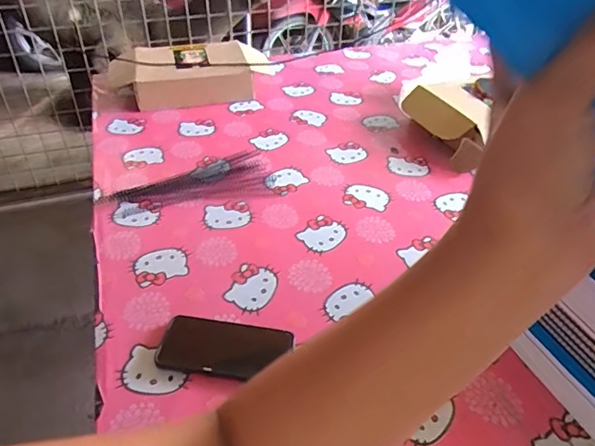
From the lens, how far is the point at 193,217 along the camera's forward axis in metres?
0.83

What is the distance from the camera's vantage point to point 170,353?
61.9 centimetres

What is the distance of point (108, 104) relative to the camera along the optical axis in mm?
1174

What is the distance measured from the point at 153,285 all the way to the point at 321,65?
86.0 centimetres

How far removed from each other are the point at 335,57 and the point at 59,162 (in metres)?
0.88

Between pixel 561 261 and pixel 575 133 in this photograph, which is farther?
pixel 561 261

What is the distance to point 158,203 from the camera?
85.6cm

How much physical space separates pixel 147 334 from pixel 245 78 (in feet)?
2.32

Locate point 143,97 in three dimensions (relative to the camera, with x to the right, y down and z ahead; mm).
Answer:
(-352, -286, 1122)

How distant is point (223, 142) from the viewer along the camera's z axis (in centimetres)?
103.0

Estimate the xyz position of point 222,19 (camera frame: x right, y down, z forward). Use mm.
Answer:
(-212, -579, 1393)

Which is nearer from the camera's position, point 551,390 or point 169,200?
point 551,390

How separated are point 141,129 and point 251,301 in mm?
566

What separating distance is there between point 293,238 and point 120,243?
0.909ft

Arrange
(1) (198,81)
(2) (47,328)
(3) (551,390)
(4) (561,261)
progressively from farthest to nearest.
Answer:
(2) (47,328)
(1) (198,81)
(3) (551,390)
(4) (561,261)

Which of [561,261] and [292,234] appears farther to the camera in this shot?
[292,234]

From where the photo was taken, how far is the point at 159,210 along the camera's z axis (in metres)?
0.85

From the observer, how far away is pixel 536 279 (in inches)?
7.57

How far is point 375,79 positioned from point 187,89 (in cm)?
48.5

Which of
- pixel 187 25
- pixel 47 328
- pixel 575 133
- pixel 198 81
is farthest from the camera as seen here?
pixel 47 328

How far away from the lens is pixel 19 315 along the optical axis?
5.483 feet

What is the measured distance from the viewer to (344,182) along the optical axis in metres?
0.92

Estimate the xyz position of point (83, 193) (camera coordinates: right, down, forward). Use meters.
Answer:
(-0.668, -0.092, 1.530)
